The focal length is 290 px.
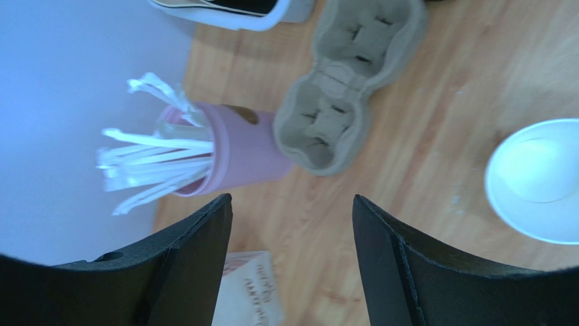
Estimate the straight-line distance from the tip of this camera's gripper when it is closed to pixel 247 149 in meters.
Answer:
0.20

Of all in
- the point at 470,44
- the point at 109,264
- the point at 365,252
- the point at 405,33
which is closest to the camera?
the point at 109,264

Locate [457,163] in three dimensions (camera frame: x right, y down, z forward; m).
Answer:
(0.179, -0.003, 0.318)

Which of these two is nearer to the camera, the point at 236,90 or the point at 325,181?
the point at 325,181

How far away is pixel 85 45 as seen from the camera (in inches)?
16.04

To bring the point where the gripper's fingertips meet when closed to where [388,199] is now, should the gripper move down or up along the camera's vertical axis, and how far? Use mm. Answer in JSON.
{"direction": "down", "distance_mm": 22}

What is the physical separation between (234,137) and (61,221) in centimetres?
38.3

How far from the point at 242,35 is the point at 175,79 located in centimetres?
16.4

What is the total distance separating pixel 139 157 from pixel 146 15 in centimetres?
26.0

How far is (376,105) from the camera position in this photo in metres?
0.36

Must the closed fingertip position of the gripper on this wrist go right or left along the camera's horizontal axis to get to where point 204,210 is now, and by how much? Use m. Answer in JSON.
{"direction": "left", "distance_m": 0.035}

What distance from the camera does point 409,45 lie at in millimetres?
277

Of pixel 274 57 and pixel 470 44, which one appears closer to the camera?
pixel 470 44

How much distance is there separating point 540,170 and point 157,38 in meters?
0.55

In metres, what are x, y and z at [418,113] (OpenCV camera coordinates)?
(0.143, -0.059, 0.335)

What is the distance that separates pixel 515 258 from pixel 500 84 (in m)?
0.18

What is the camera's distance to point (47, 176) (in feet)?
1.45

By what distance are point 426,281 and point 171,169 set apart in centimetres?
33.6

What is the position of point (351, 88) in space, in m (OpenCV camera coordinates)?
(0.061, -0.082, 0.313)

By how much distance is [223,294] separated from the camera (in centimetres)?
38.0

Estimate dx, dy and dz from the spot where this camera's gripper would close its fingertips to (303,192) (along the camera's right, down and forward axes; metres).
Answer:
(0.015, 0.020, 0.278)

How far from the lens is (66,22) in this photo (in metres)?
0.38

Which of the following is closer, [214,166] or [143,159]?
[214,166]

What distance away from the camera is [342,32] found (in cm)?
33.1

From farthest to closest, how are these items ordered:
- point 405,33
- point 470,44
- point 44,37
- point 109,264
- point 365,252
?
1. point 44,37
2. point 470,44
3. point 405,33
4. point 365,252
5. point 109,264

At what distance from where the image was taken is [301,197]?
16.92 inches

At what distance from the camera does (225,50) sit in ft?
1.60
